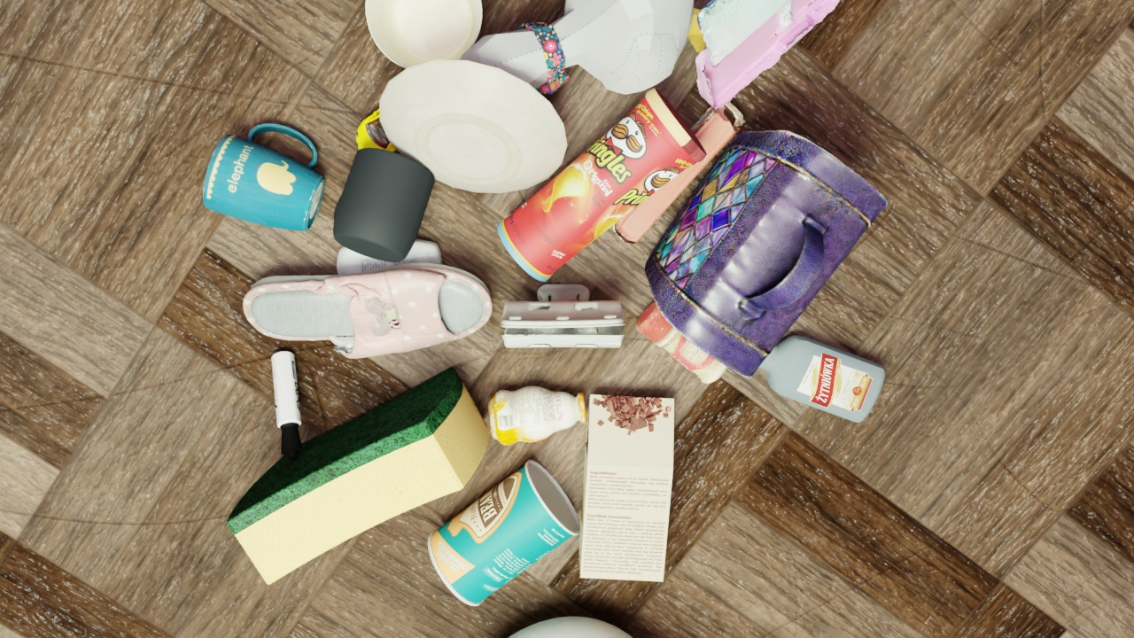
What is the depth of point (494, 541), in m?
0.880
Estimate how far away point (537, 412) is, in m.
0.887
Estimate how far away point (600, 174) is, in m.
0.793
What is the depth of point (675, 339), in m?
0.890
